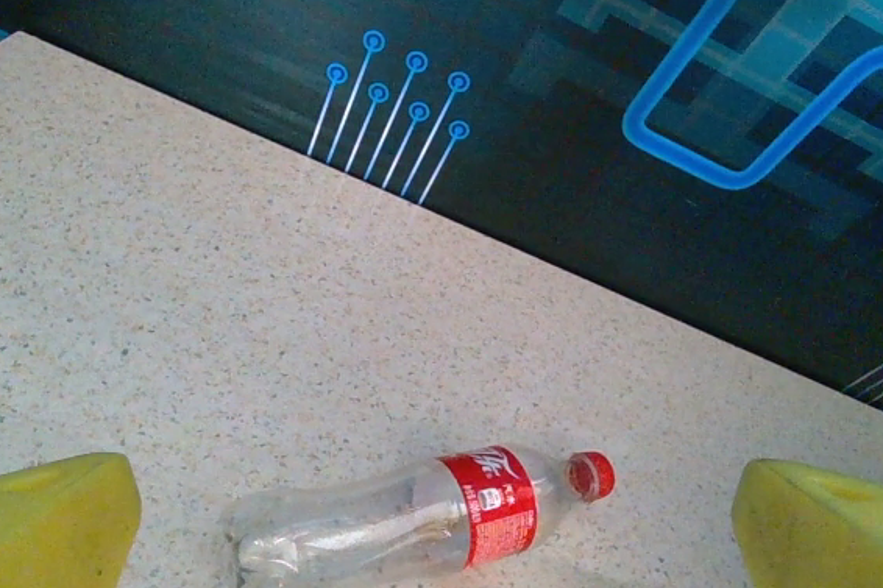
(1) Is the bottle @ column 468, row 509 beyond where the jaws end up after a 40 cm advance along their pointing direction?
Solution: no
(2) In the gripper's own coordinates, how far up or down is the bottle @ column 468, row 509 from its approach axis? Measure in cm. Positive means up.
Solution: -18.5
